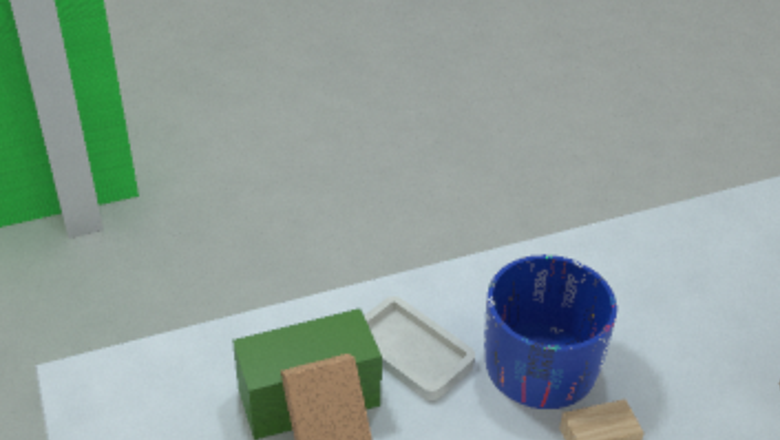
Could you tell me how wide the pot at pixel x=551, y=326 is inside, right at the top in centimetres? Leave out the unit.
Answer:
10
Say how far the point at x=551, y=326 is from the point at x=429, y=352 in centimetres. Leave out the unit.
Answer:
12
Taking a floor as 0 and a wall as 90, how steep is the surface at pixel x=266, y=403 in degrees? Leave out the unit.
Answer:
90
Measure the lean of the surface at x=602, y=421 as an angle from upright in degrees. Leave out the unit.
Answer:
90
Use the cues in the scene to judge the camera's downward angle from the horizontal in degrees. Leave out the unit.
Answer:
43
